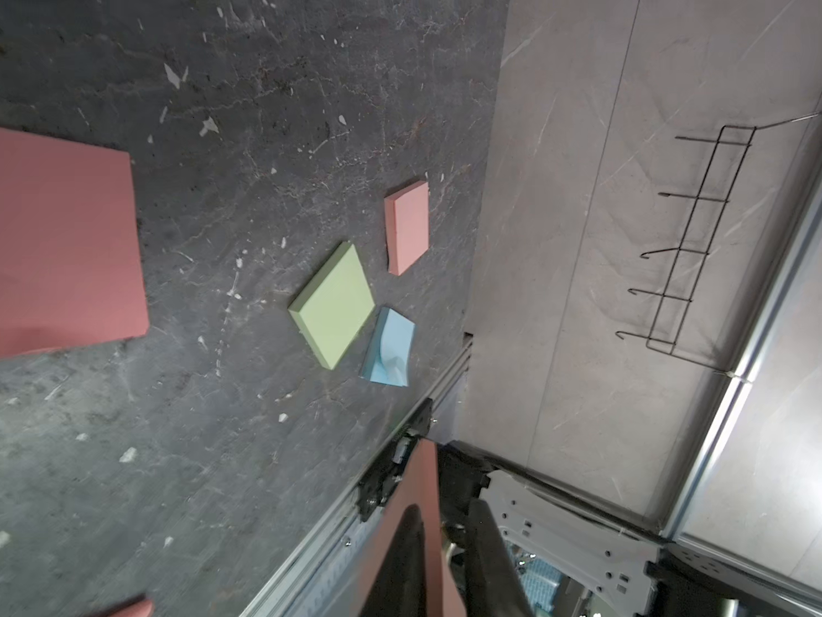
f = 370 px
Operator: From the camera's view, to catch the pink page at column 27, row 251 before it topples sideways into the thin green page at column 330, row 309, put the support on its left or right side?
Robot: Right
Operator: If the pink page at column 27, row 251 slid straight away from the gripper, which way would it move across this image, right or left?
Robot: Left
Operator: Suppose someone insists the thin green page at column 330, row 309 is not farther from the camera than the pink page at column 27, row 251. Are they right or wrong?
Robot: Wrong
